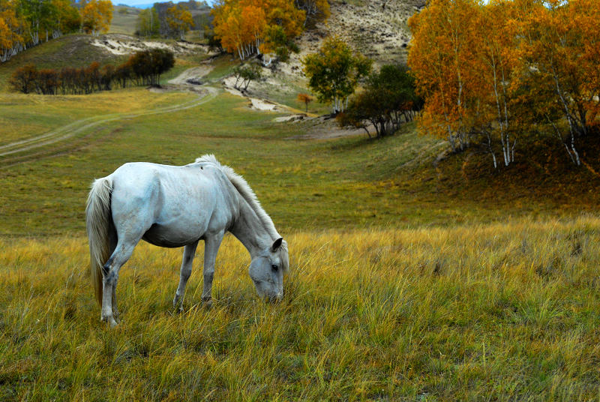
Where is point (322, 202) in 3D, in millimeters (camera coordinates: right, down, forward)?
(1473, 121, 26281)

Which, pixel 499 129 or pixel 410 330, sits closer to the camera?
pixel 410 330

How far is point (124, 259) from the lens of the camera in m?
5.18

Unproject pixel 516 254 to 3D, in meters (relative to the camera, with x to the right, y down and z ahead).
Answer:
(4.32, 1.07, 8.15)

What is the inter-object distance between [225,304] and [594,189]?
71.5ft

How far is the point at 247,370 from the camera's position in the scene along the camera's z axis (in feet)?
12.6

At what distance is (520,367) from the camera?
4008 mm

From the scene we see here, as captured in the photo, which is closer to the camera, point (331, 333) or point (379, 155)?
point (331, 333)

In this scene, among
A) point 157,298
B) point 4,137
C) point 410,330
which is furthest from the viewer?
point 4,137

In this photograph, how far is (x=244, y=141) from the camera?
52812mm

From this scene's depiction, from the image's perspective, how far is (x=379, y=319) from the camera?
16.1 feet

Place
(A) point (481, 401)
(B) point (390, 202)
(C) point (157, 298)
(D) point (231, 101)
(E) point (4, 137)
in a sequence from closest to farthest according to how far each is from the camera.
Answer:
(A) point (481, 401), (C) point (157, 298), (B) point (390, 202), (E) point (4, 137), (D) point (231, 101)

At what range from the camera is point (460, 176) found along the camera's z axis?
27516mm

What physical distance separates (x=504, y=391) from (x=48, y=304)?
5397mm

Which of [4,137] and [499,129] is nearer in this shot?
[499,129]

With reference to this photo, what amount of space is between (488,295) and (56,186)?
29495 millimetres

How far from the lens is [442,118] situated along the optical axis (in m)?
28.1

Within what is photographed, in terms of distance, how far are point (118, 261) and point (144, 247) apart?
7.52 m

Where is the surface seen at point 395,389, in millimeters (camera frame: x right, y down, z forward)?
(863, 1702, 3682)

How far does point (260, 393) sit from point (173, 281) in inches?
164

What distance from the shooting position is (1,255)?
9.50 metres

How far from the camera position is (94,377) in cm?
360

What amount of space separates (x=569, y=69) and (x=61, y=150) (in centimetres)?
4029
